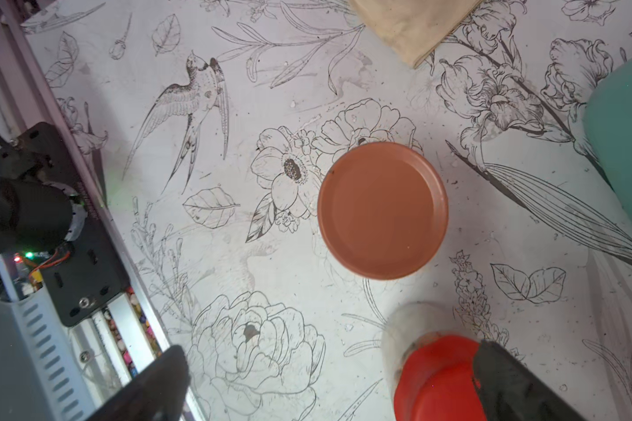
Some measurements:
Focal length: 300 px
Q: To tap the red lid at (441,417) on the edge nearest to the gripper, which edge should the gripper aim for, right or left as seen by the camera?
A: left
Q: If the red lid at (441,417) were nudged away from the picture's centre line, which way would it travel, right or left?
A: right
